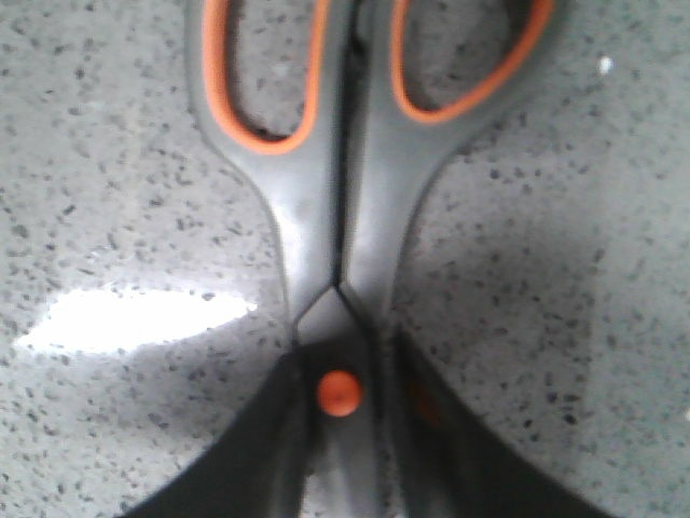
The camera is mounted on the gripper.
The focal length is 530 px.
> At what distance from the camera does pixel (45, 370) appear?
12.6 centimeters
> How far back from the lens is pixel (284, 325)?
12.6 centimeters
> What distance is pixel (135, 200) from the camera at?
12.2 centimeters
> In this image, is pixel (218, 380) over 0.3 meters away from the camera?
no
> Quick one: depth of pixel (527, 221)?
12.4 centimeters
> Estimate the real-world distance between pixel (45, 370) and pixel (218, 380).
4.0 centimeters
